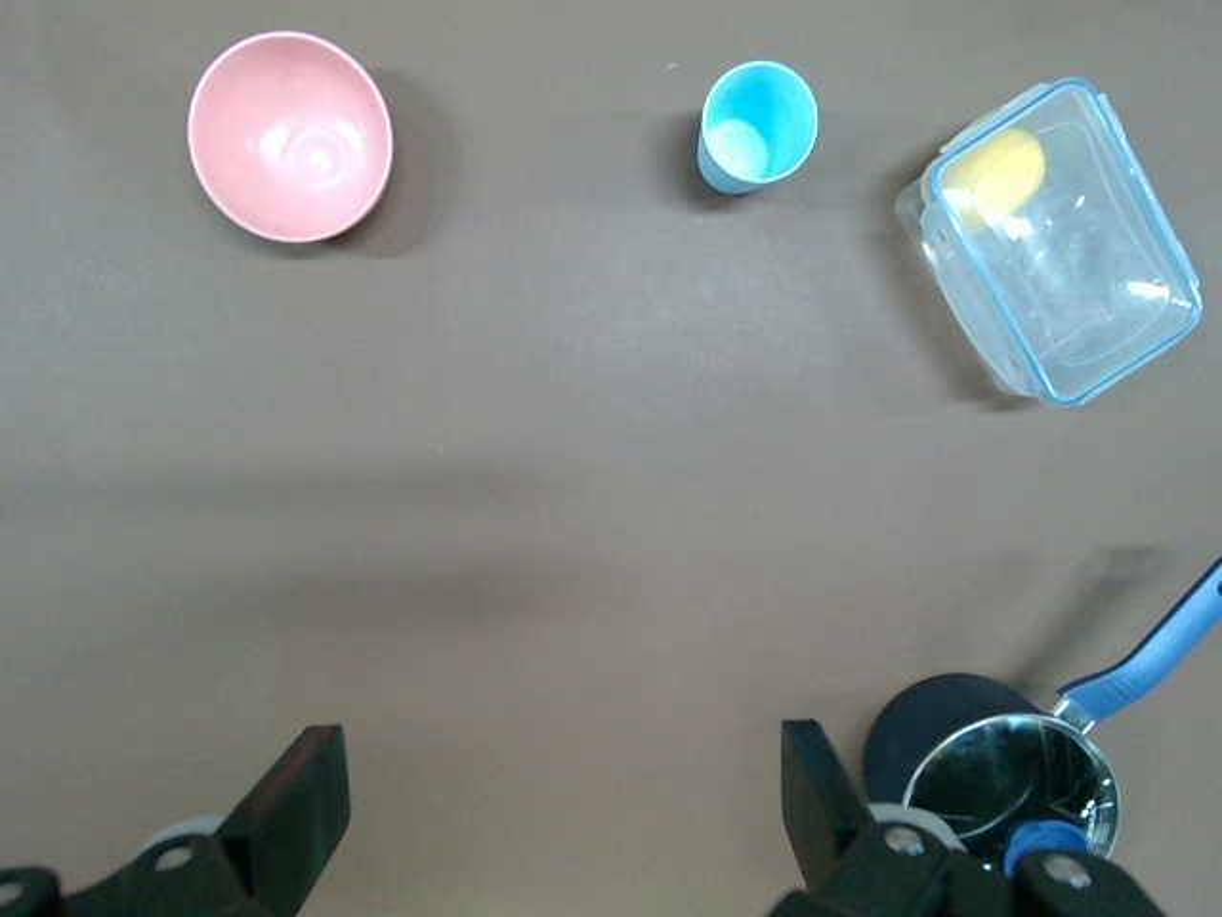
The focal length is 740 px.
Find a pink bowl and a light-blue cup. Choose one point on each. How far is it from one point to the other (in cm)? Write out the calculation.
Pink bowl: pixel (291, 142), depth ≈ 52.7 cm
Light-blue cup: pixel (760, 109), depth ≈ 52.9 cm
Offset in the image plane ≈ 33.9 cm
Depth offset = 52.9 - 52.7 = 0.2 cm
Straight-line distance = sqrt(offset in the image plane^2 + depth offset^2) = sqrt(33.9^2 + 0.2^2) = 33.9 cm
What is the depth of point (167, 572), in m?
0.58
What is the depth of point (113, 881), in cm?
10.1
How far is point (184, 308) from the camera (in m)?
0.55
